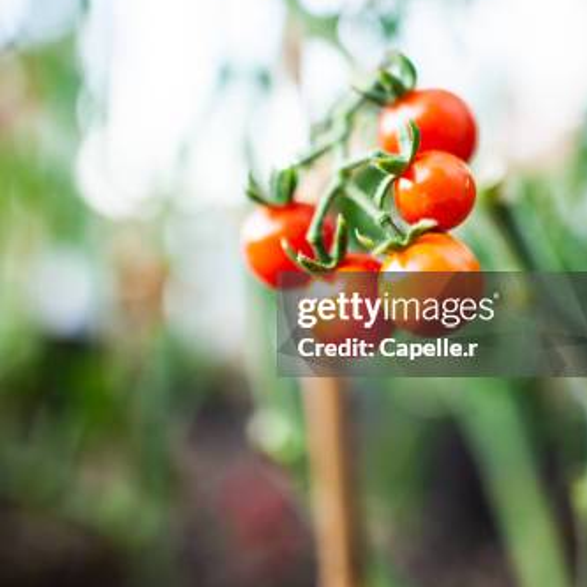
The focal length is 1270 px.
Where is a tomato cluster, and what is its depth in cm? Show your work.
Location: (411, 193)
Edges: (258, 275), (475, 145)
Size in pixels = √((475 − 258)² + (275 − 145)²) = 253 px
Physical size ≈ 7.4 cm
Distance from the camera = focal length × physical size / size in pixels = 1270 × 7.4 / 253 = 37.1 cm
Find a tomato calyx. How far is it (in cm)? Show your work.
Location: (319, 247)
Edges: (298, 267), (346, 224)
Size in pixels = √((346 − 298)² + (267 − 224)²) = 64 px
Physical size ≈ 1.8 cm
Distance from the camera = focal length × physical size / size in pixels = 1270 × 1.8 / 64 = 35.7 cm
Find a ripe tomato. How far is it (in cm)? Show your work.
Location: (427, 281)
Edges: (393, 318), (464, 244)
Size in pixels = √((464 − 393)² + (318 − 244)²) = 103 px
Physical size ≈ 2.8 cm
Distance from the camera = focal length × physical size / size in pixels = 1270 × 2.8 / 103 = 34.5 cm
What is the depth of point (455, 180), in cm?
35.8
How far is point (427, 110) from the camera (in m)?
0.379
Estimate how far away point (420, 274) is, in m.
0.345
